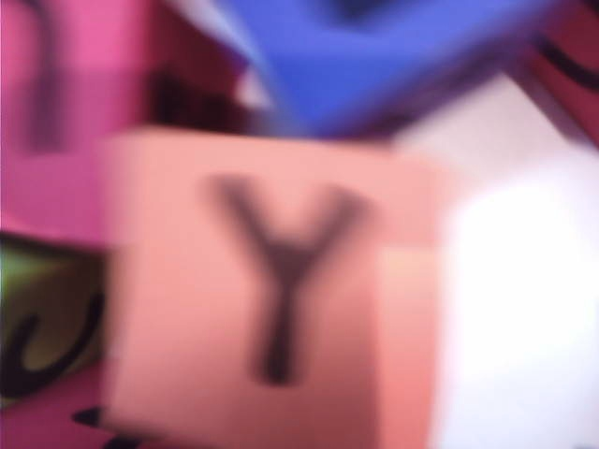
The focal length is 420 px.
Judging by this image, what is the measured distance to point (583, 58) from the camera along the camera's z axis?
0.091 meters

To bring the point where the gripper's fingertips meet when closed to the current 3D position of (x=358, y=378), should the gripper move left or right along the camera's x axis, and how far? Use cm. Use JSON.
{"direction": "right", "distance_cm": 1.7}

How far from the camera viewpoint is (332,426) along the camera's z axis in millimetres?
62

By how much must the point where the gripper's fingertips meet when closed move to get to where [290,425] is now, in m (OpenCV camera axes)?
(0.007, -0.009, -0.032)

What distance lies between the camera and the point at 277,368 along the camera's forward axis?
0.062m

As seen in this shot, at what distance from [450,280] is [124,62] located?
0.090 m

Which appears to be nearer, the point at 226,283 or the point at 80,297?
the point at 226,283

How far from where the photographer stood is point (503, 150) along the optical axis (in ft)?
0.352

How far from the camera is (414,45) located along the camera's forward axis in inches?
2.39

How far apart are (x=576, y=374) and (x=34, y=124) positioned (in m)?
0.132

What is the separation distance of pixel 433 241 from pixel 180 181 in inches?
1.52

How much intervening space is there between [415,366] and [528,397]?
2.73 inches

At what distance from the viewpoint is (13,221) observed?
0.238 ft

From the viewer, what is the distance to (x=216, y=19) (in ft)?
0.374

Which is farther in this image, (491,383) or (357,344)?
(491,383)

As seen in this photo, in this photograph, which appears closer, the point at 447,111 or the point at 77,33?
the point at 77,33

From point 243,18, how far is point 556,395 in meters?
0.115

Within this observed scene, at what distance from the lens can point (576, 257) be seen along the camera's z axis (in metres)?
0.107

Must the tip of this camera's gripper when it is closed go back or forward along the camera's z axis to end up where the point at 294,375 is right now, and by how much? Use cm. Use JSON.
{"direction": "back", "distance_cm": 3.3}

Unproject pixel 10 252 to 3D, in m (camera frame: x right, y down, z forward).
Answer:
(-0.067, 0.006, 0.096)

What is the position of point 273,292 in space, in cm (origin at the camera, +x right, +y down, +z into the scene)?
(-0.5, 1.0, 6.2)

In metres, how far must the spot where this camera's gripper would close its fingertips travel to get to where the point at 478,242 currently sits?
0.065

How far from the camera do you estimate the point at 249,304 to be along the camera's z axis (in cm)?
6.3

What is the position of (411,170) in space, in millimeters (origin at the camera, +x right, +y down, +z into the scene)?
(15, -8, 61)

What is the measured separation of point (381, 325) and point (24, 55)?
0.236ft
